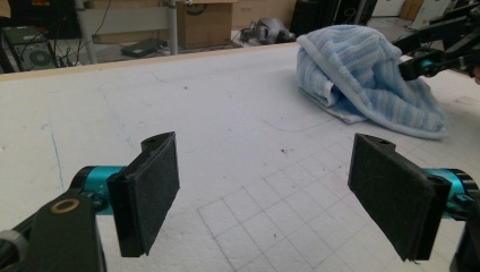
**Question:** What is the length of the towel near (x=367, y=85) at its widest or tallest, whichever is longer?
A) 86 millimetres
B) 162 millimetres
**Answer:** B

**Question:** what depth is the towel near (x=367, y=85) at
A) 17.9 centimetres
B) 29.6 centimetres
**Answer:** B

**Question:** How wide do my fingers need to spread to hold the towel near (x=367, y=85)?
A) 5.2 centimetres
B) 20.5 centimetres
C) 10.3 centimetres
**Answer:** C

